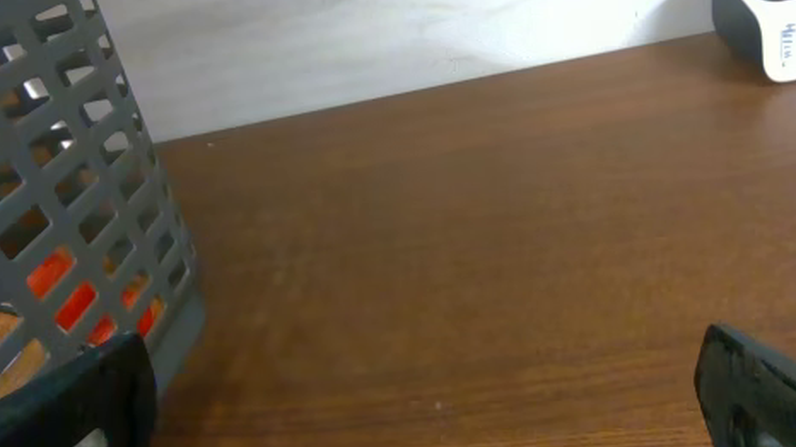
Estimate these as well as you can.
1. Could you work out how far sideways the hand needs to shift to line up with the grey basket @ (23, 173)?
left by 178 millimetres
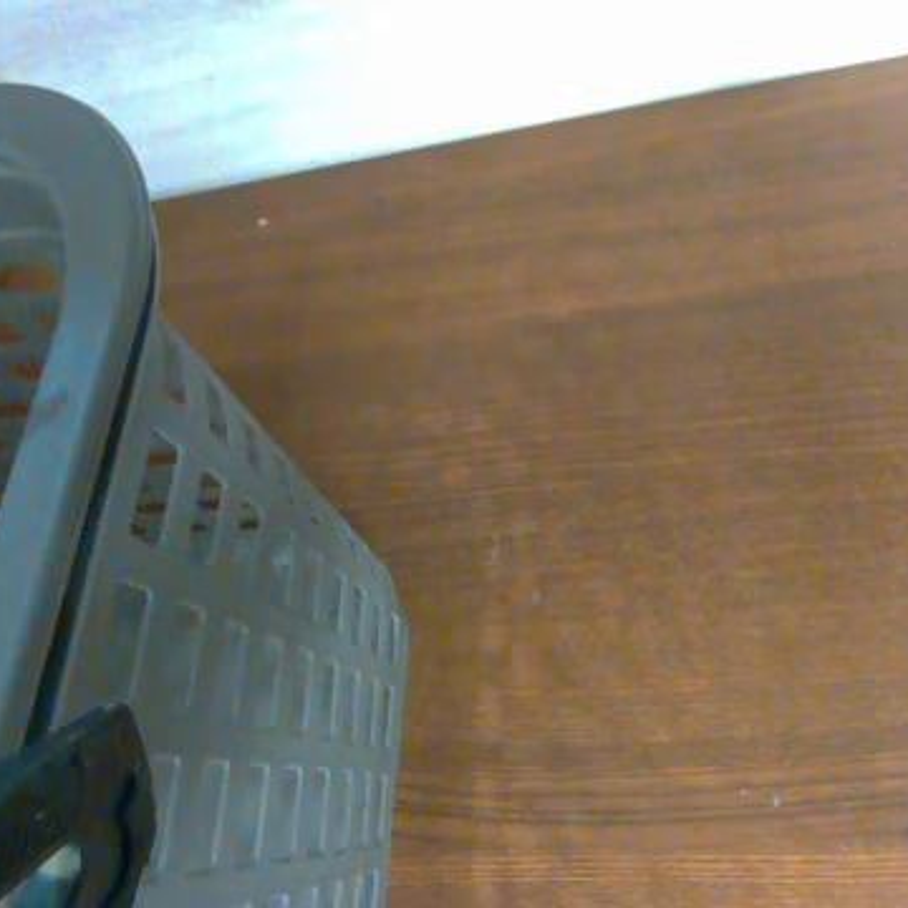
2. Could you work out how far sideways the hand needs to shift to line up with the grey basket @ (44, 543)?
left by 86 millimetres
